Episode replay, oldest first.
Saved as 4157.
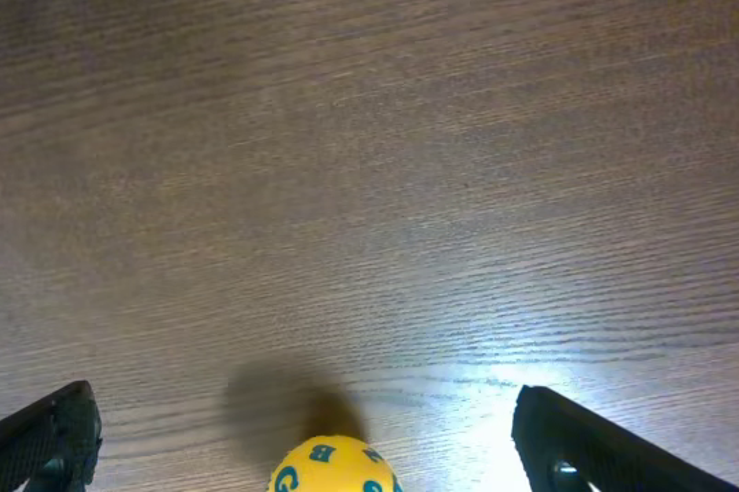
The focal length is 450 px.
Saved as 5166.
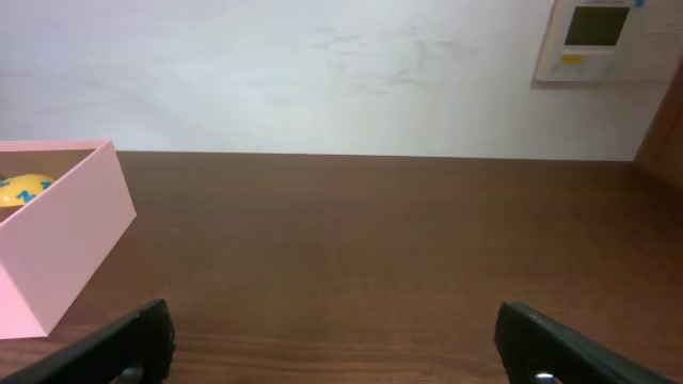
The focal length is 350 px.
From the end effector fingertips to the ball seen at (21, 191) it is 0.42 m.
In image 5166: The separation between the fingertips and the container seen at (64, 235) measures 0.32 m.
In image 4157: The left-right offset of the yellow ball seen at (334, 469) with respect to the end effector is 0.01 m right.
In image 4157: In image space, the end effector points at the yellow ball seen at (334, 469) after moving down.
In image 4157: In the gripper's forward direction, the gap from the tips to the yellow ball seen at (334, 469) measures 0.06 m.
